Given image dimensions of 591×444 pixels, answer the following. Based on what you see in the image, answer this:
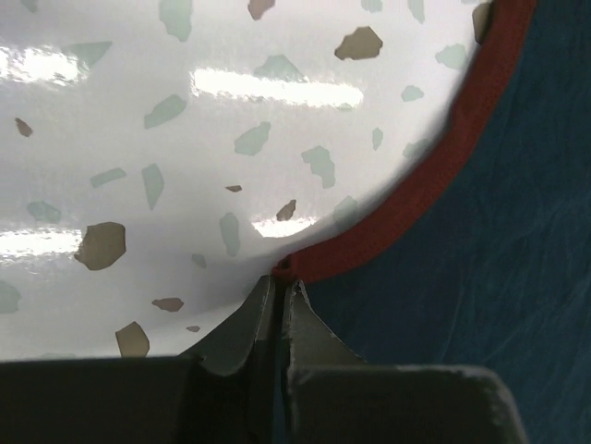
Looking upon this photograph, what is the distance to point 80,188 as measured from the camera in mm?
114

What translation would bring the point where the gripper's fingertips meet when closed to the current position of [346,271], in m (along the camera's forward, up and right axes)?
(0.012, 0.004, 0.028)

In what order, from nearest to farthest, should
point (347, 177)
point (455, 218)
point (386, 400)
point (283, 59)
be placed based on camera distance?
1. point (386, 400)
2. point (283, 59)
3. point (347, 177)
4. point (455, 218)

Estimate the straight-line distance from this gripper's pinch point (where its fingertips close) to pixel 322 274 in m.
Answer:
0.019

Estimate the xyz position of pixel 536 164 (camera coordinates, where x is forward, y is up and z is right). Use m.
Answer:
(0.185, 0.032, 0.122)

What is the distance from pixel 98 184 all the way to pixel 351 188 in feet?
0.307

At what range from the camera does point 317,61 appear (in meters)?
0.128

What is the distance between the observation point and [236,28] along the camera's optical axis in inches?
4.51

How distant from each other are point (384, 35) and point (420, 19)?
1.7cm

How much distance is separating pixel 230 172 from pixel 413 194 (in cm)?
7.9

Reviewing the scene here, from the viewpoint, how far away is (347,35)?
12.8cm

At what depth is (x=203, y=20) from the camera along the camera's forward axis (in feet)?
0.362

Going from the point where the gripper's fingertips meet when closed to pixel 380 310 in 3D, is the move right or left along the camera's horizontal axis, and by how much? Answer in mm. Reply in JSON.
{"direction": "right", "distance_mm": 47}

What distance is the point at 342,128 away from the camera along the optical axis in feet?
0.460

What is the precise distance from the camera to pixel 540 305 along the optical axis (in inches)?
9.19

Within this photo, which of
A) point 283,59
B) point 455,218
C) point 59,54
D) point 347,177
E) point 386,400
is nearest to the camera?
point 386,400

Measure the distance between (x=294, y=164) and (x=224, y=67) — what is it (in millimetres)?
41

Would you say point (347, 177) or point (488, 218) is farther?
point (488, 218)

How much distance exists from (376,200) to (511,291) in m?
0.122

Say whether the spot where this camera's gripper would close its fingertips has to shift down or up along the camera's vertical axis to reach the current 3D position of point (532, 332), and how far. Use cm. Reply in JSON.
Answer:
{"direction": "down", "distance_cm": 4.8}

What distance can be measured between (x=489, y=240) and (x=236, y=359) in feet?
0.550

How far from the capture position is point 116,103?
10.9cm

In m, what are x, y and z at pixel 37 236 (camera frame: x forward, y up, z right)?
(0.114, -0.004, -0.084)

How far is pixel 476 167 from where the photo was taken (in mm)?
171

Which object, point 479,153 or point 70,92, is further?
point 479,153

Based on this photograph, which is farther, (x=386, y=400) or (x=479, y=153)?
(x=479, y=153)

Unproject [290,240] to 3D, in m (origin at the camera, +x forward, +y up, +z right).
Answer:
(0.149, -0.006, -0.005)
